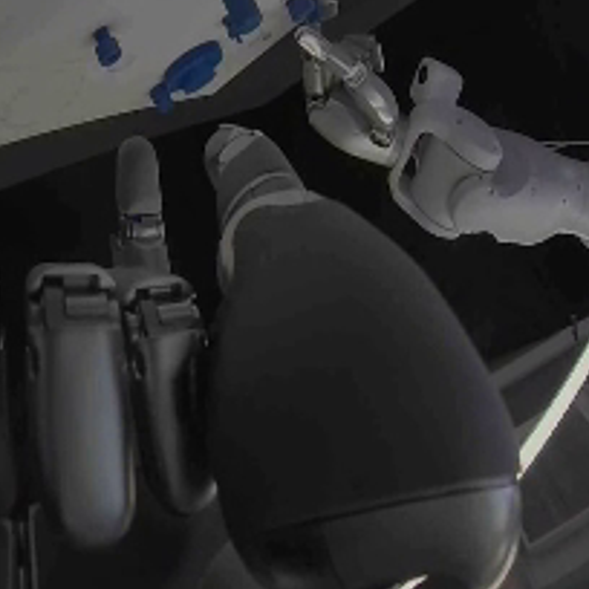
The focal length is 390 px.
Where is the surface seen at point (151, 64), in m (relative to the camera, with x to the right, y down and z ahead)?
(-0.111, -0.146, 0.270)

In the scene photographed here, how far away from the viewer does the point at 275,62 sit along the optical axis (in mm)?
506

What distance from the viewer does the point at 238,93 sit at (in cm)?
55.9

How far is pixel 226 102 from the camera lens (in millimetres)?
567

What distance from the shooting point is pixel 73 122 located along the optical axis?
0.27 m

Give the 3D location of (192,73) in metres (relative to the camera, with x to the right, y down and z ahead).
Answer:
(-0.086, -0.153, 0.304)

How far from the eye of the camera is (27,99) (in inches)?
7.61

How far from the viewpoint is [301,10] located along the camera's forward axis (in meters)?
0.30

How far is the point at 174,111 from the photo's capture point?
1.460 ft

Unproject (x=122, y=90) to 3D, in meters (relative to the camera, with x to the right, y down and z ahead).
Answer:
(-0.142, -0.136, 0.283)

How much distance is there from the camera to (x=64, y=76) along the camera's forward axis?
20.0 cm

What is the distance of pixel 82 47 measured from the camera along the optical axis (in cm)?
16.5
